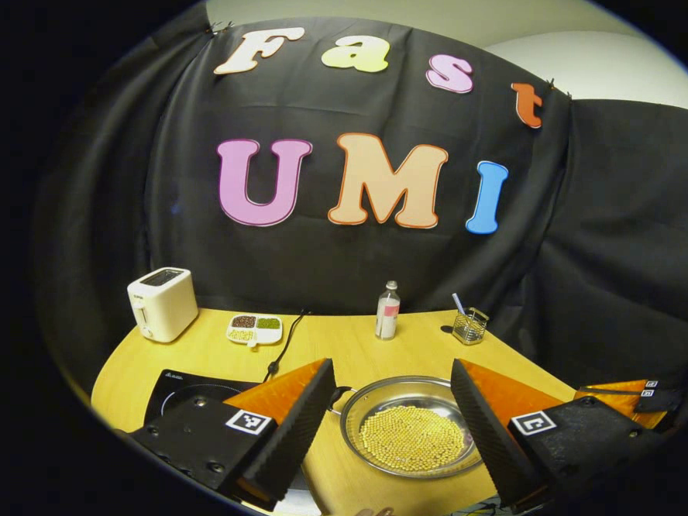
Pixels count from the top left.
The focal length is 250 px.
Need the closer of the shallow steel pot near x=434, y=394 and the small bottle near x=387, y=312 to the camera.
The shallow steel pot

Need the closer of the surface at x=412, y=382 and the surface at x=451, y=94 to the camera.
The surface at x=412, y=382

Need the closer of the surface at x=425, y=393 and the surface at x=404, y=126 to the camera.
The surface at x=425, y=393

Need the closer of the surface at x=494, y=397 and the surface at x=447, y=204 to the camera.
The surface at x=494, y=397

What's the range from the camera to the surface at x=380, y=277?
81 centimetres

Any idea how far the shallow steel pot near x=434, y=394 is from the small bottle near x=387, y=312?
31 centimetres

Straight-line distance, the surface at x=494, y=397 to the surface at x=447, y=204?
75 centimetres

Quick check: how far is the surface at x=451, y=94 from the surface at x=412, y=382?
95 centimetres

